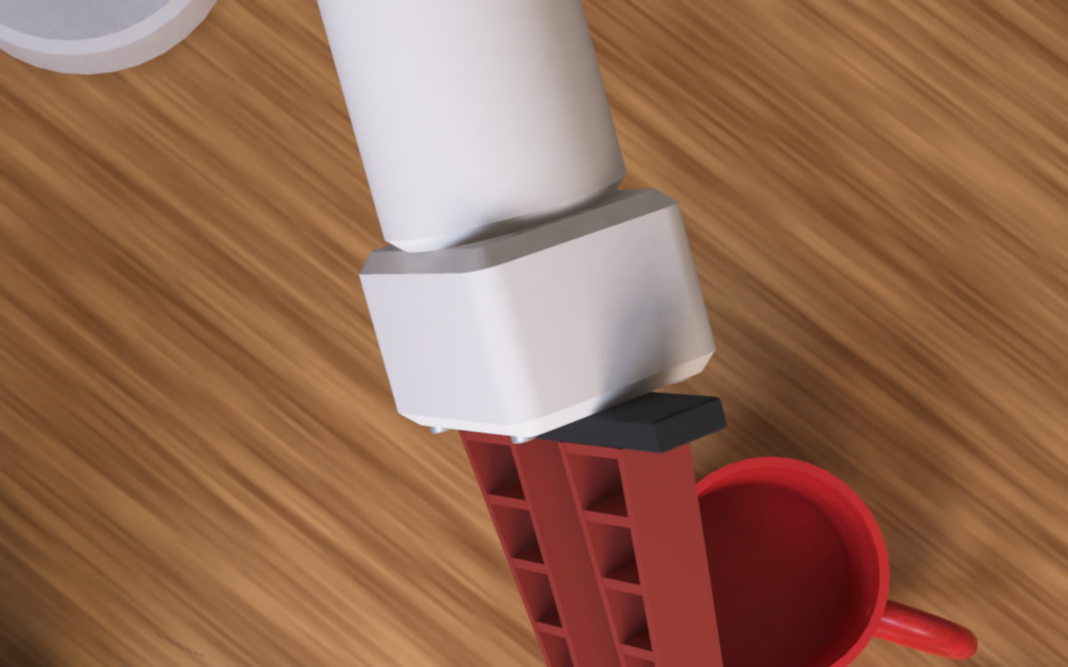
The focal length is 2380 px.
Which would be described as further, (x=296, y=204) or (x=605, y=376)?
(x=296, y=204)

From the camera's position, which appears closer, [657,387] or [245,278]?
[657,387]

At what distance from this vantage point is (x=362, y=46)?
1.406 ft

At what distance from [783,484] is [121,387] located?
23.2 cm

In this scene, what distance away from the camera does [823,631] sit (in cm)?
81.4

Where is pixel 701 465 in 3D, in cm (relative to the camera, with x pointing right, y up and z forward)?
(5.8, -4.6, 82.6)

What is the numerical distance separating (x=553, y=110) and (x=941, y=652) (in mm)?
403

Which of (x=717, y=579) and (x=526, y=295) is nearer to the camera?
(x=526, y=295)

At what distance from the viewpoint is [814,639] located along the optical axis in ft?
2.67

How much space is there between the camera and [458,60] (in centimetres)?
42.2

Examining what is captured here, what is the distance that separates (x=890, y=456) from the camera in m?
0.83

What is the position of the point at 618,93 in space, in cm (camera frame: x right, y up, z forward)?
(3.0, 8.5, 84.4)

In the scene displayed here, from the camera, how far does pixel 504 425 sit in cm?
42.7

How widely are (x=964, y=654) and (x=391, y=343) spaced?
35.9cm

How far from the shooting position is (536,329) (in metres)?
0.42

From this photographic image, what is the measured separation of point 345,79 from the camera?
1.436 feet

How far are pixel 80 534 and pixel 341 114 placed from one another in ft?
0.57

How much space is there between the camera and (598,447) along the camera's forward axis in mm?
433

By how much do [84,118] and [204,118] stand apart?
42 mm

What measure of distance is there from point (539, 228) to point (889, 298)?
42.6 centimetres

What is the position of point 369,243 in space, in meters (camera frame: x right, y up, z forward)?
(-0.058, 0.032, 0.836)
